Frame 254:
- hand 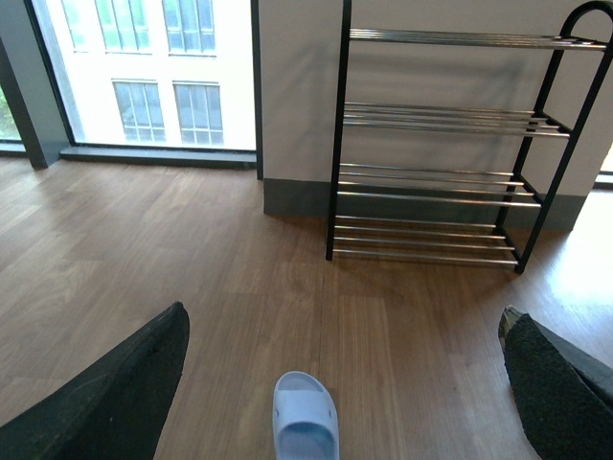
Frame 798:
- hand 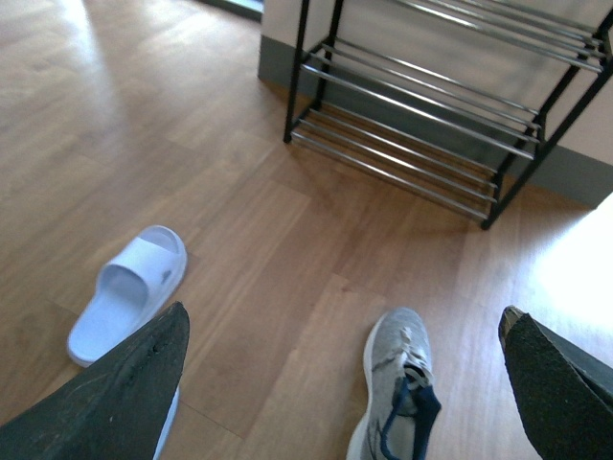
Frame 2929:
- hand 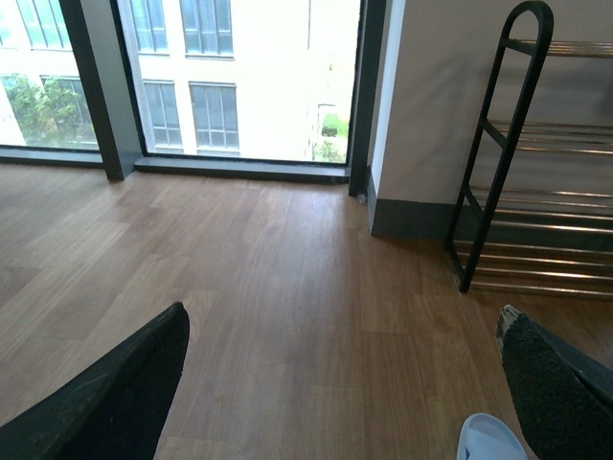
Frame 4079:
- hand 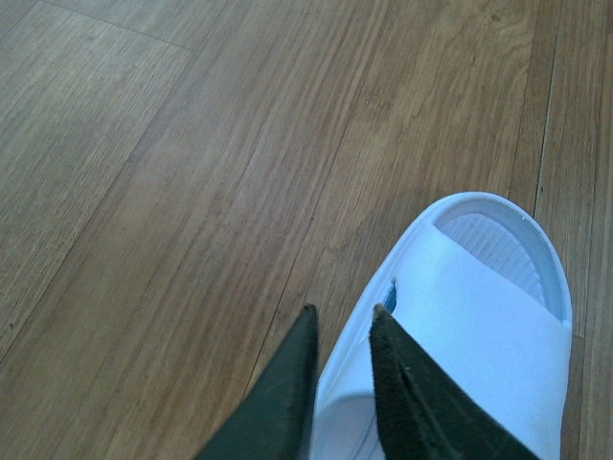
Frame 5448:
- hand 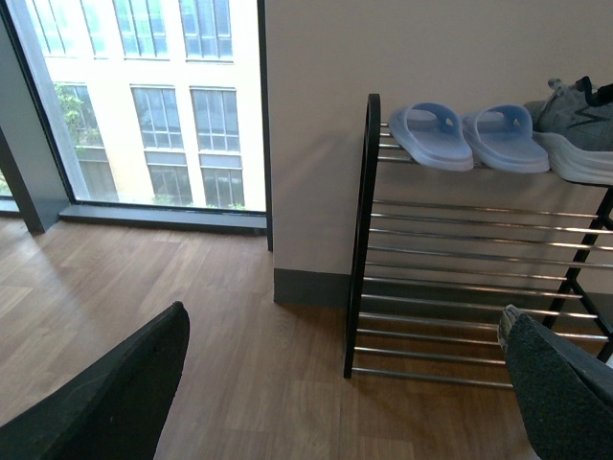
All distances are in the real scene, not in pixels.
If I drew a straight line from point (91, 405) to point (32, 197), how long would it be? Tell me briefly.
Looks like 1.50 m.
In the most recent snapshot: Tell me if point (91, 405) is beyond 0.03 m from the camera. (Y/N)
Y
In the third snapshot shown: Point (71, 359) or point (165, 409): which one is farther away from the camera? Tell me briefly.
That would be point (71, 359).
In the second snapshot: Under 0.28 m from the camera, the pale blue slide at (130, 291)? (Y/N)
N
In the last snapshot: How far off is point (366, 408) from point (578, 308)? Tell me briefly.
The distance is about 0.52 m.
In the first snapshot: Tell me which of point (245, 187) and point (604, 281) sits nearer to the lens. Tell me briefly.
point (604, 281)
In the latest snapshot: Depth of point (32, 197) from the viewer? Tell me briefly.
Depth: 1.27 m.
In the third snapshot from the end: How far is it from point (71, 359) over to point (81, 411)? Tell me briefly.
About 0.77 m.
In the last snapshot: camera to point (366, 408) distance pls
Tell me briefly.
The camera is 0.74 m from point (366, 408).
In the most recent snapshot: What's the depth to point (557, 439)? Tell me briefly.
0.08 m.
